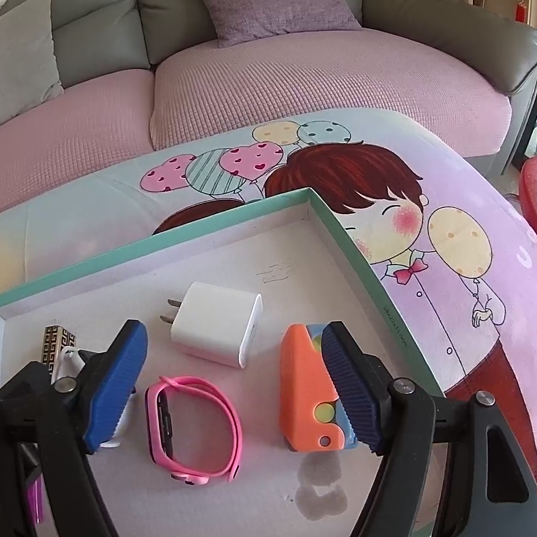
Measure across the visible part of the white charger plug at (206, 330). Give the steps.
Physical size ≈ 4.3 cm
Edge pixels: (198, 357), (219, 287)
Size in the image = √((219 - 198)² + (357 - 287)²) = 73 px
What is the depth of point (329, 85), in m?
0.408
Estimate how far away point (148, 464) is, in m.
0.137
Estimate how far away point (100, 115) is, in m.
0.484
